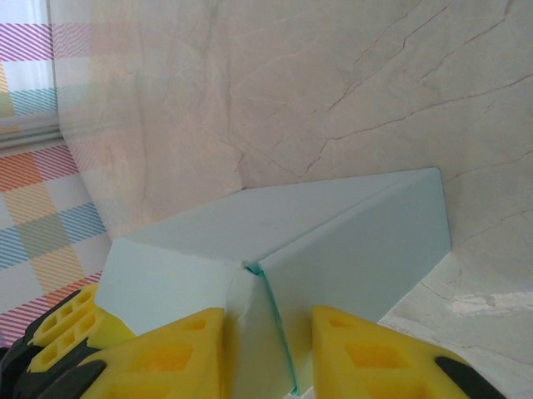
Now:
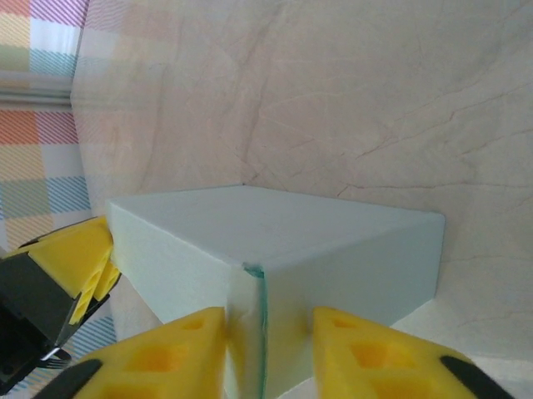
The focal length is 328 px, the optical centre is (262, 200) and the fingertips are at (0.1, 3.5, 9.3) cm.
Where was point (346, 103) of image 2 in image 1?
[305, 60]
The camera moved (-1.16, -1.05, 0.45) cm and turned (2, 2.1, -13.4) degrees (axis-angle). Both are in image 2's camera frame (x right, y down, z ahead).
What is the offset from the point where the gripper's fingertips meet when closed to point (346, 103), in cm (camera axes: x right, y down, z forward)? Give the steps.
In image 1: (305, 60)
Lens distortion: small
Without the rotation = (305, 60) rotated by (-2, -2.1, 13.4) degrees = (322, 86)
Parallax in x = 322 - 346 = -24 px
Pixels from centre = 322 - 262 = 60 px
Depth = (focal length * move right - pixels from centre * move ahead) / parallax = (328 * (-1.16) - 60 * 0.45) / (-24) = (-380.48 - 27) / (-24) = -407.48 / (-24) = 17.0 cm
Right of the camera = (x - centre x) * depth / focal length = (346 - 262) * 17.0 / 328 = 4.4 cm
Down from the camera = (y - centre y) * depth / focal length = (103 - 200) * 17.0 / 328 = -5.0 cm
From the fingertips = (right, down, depth) - fingertips = (4.4, -5.0, 17.0) - (0.1, 3.5, 9.3) = (4.3, -8.5, 7.7) cm
Is that point where the fingertips would close? no
